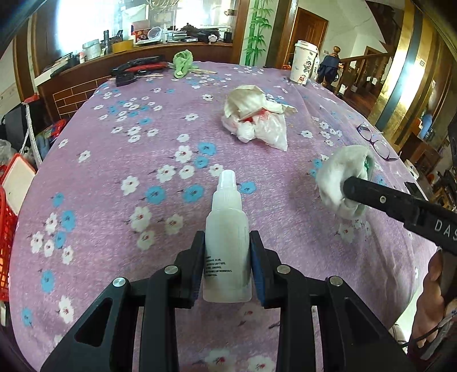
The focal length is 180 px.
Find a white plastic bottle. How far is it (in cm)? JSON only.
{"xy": [226, 243], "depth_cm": 9.9}
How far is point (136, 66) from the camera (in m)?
0.413
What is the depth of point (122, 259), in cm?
12.8
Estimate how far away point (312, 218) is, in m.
0.180
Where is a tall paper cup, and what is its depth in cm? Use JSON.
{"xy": [304, 66], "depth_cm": 48.3}
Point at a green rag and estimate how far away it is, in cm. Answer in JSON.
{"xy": [182, 63], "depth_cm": 42.9}
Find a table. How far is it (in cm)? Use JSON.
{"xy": [114, 160], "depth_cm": 19.7}
